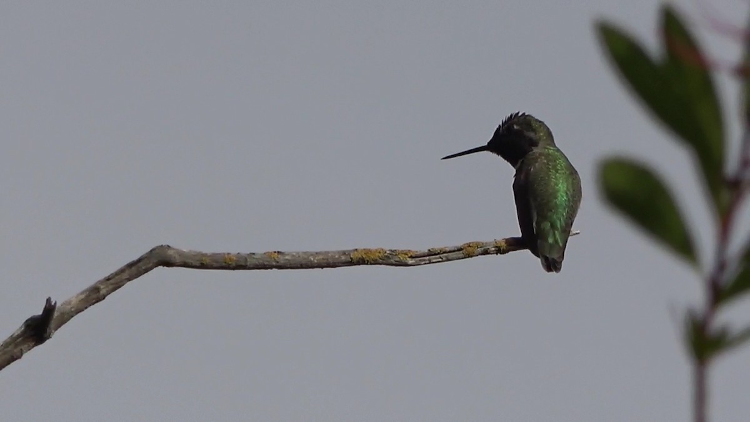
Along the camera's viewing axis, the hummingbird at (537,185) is 633 millimeters out.
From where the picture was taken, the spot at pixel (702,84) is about 267 millimeters away.
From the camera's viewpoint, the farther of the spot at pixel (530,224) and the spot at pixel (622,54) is the spot at pixel (530,224).
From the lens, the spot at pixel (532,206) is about 622 millimeters away.
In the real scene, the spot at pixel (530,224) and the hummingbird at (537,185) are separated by 22 millimeters, point to point.
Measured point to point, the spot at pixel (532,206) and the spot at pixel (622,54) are 356 millimeters apart.
